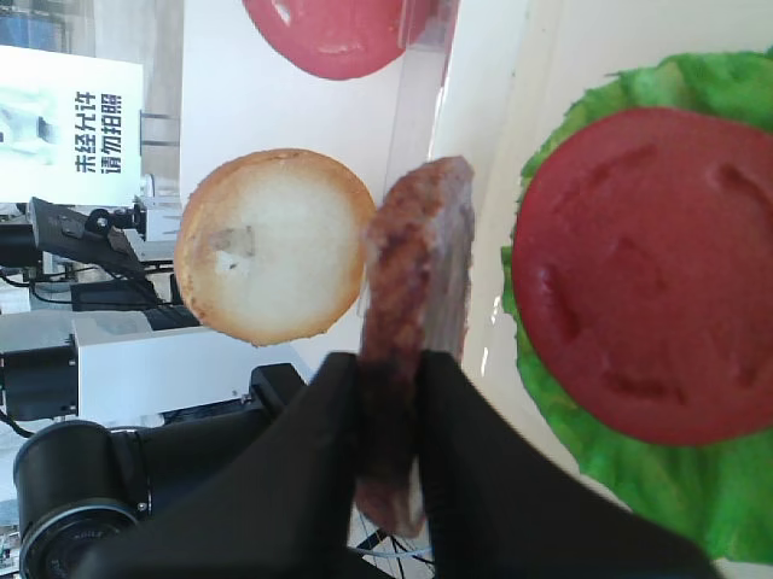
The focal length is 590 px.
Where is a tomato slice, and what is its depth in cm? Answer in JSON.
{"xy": [643, 256], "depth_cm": 14.4}
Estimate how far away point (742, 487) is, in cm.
13.3
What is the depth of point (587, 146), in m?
0.154
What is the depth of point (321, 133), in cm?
36.5
